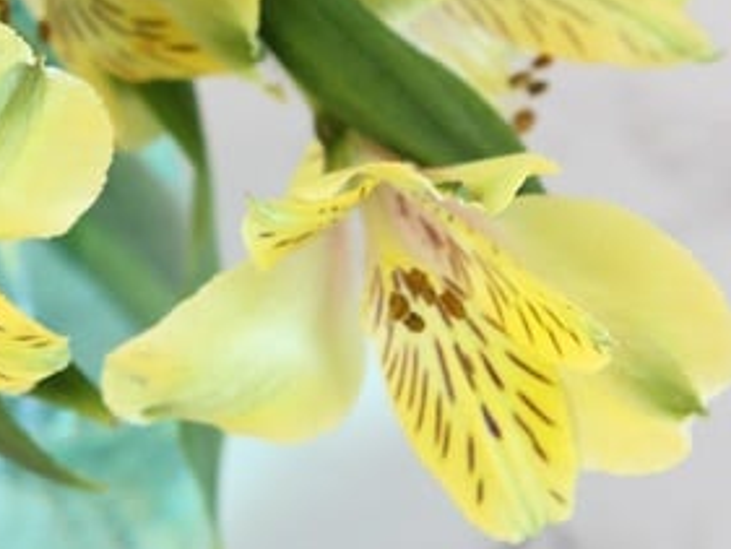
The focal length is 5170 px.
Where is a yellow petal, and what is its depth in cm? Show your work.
Position in the image: (477, 362)
Opposite edges: (396, 191), (544, 521)
Size in pixels = sqrt((544 - 396)**2 + (521 - 191)**2) = 362 px
True size ~ 3.7 cm
Distance from the camera = focal length * true size / size in pixels = 5170 * 3.7 / 362 = 52.8 cm
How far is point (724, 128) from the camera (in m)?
0.840
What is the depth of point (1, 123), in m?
0.504
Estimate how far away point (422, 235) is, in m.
0.541
